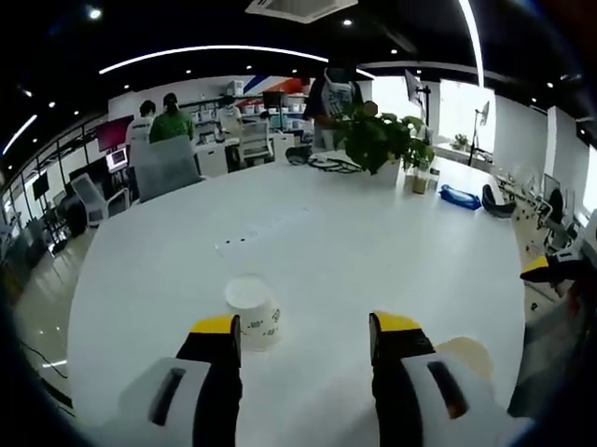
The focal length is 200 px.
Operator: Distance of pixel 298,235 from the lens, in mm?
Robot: 430 mm
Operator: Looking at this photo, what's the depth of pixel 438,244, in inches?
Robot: 14.6 in
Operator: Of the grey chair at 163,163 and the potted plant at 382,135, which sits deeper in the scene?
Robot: The grey chair
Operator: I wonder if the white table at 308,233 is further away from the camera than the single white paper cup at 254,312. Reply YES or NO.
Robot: YES
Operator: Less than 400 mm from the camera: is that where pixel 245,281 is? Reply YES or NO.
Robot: YES
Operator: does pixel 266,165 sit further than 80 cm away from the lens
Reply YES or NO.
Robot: YES
